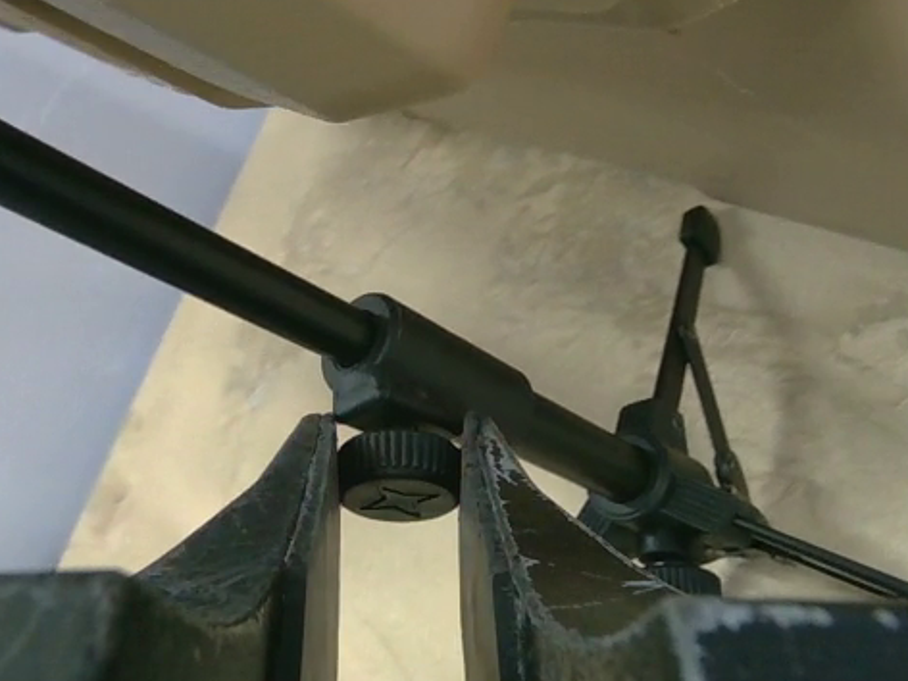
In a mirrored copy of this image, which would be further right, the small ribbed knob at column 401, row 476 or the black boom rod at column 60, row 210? the black boom rod
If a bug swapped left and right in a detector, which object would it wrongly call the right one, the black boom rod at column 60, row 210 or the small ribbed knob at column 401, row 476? the black boom rod
